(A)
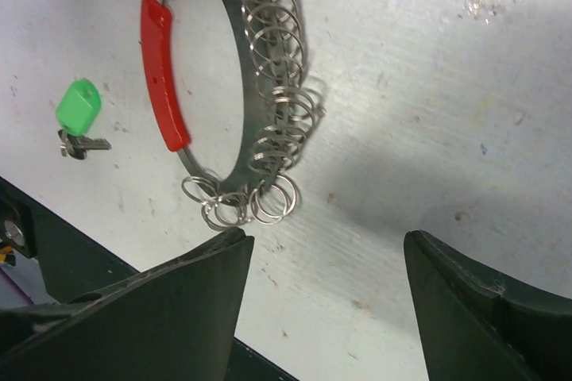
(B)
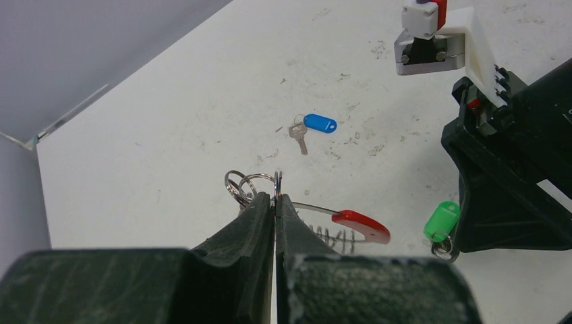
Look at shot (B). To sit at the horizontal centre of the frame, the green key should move left.
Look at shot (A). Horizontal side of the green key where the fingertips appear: right
